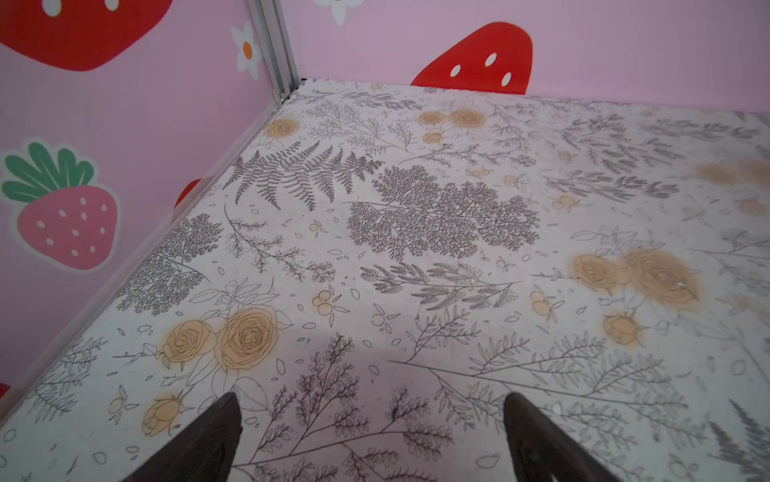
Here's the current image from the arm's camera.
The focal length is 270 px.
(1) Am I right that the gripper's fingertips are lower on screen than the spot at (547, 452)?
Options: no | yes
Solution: no
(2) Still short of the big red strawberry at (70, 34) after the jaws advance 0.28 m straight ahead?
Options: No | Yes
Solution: No
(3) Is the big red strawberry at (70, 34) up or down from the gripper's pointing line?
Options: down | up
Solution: up
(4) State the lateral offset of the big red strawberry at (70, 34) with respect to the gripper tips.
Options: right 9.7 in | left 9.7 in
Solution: left 9.7 in
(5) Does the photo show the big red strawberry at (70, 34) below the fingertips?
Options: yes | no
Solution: no
